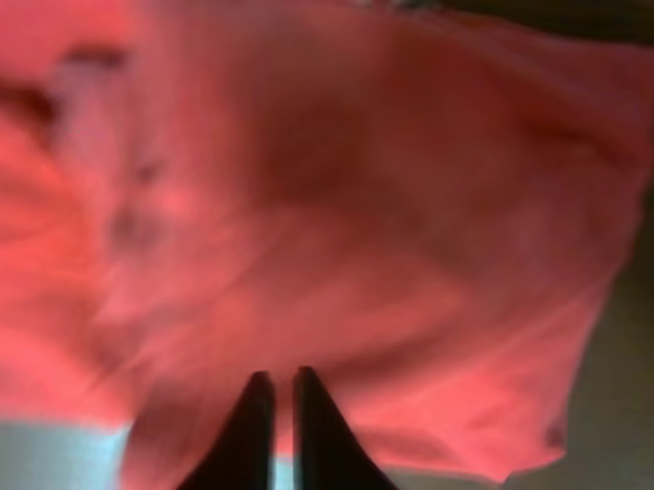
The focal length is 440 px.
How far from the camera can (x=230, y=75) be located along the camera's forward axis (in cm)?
18.0

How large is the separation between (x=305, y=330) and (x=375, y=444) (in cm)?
6.1

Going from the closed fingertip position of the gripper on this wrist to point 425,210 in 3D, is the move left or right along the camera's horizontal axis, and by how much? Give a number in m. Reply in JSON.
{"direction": "right", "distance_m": 0.051}

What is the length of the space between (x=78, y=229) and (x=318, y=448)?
15.7 centimetres

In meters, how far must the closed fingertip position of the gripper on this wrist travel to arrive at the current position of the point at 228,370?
0.100

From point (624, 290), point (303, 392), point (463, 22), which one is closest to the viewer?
point (303, 392)

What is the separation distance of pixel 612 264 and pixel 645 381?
6.6 cm

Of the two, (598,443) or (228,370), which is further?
(598,443)

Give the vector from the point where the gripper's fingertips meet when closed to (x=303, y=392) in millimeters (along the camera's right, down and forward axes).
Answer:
(6, -7, -14)

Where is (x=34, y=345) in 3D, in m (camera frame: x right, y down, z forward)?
(-0.126, 0.043, 0.178)

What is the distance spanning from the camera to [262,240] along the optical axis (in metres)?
0.187

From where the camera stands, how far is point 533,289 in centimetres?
20.0

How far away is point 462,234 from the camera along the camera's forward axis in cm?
19.3

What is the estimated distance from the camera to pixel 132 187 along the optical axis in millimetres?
176

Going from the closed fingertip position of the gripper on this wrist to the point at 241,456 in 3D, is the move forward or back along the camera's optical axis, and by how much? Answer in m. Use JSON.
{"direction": "back", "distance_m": 0.035}

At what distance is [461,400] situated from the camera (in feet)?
0.654

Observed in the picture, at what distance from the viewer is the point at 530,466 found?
8.60 inches

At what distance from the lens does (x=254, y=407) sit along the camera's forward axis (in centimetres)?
7.3

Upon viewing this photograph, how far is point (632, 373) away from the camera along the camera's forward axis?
231 mm

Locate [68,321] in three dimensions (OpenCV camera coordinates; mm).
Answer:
(-111, 33, 179)

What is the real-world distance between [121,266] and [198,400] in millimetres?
67

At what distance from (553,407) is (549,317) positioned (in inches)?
1.74

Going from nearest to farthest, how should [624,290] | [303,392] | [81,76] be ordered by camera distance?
[303,392] → [81,76] → [624,290]

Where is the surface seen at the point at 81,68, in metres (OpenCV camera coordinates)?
(-0.103, -0.074, 0.174)

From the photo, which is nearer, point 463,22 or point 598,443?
point 463,22

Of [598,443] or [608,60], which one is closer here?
[608,60]

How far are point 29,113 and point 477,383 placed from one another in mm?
222
